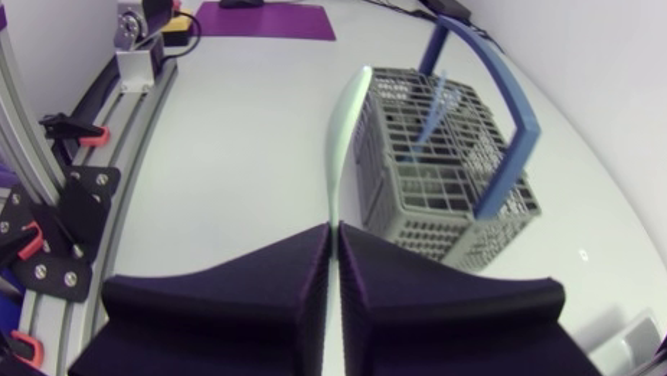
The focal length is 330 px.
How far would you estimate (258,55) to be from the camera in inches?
23.55

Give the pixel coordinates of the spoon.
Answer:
(339,140)

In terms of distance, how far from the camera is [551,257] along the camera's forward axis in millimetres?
380

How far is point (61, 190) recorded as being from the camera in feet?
0.713

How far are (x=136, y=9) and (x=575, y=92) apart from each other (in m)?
0.921

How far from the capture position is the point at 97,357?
0.036 metres

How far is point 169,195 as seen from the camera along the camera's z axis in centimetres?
35.5

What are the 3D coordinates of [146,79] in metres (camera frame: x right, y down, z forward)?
(-0.282, -0.153, 0.413)

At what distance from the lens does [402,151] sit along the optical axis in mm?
299

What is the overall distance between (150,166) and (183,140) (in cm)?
6.3

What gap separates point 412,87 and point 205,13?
638mm

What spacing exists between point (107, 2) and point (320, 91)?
199.9cm

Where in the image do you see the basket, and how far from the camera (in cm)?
(445,169), 28.0 cm

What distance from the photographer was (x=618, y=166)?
20.69 inches

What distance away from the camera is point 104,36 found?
1.576 m

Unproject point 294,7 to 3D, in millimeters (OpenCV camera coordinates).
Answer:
(-111, -496, 807)

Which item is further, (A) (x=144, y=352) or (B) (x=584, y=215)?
(B) (x=584, y=215)

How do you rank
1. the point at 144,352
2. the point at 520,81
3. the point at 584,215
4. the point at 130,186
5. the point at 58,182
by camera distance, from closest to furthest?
1. the point at 144,352
2. the point at 58,182
3. the point at 130,186
4. the point at 584,215
5. the point at 520,81

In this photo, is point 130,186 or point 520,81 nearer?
point 130,186
